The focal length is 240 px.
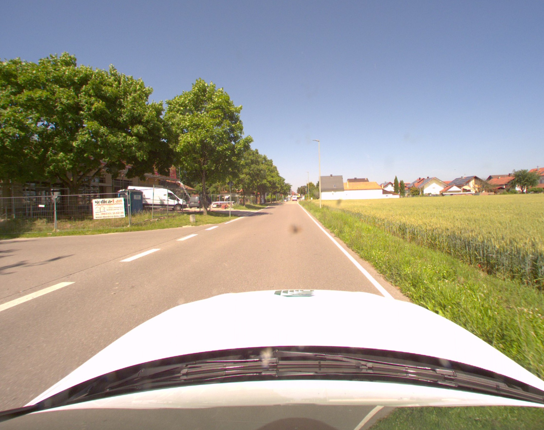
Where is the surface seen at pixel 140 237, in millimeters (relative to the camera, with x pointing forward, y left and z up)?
(10758, 5408, -884)

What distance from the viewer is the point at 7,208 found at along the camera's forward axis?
1554cm

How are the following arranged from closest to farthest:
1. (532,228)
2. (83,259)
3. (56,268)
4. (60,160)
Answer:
1. (532,228)
2. (56,268)
3. (83,259)
4. (60,160)

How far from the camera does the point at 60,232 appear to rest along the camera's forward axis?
12.9 metres

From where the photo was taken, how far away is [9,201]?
18.8 metres

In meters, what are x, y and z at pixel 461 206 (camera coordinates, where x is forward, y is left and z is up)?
(15.61, -12.91, 0.55)

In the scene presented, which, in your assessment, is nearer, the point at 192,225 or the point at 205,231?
the point at 205,231

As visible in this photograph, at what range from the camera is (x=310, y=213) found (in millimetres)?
23258

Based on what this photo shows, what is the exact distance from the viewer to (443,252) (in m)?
6.00

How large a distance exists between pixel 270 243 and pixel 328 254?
7.64 ft

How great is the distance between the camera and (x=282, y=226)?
13.5 m

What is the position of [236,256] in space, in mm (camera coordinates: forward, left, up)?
(6768, 923, -1078)

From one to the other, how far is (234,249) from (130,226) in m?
8.27

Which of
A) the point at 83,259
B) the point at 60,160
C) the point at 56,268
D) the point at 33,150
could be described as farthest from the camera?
the point at 33,150

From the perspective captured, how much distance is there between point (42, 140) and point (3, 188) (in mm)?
5193

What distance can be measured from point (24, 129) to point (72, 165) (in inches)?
93.8

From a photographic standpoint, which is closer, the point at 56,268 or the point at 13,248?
the point at 56,268

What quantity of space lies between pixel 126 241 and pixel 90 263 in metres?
3.44

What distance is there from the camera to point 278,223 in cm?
1482

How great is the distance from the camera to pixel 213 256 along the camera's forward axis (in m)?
6.80

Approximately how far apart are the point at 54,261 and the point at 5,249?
14.5 ft

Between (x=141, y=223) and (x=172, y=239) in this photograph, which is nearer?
(x=172, y=239)

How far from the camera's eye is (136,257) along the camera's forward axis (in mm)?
6948
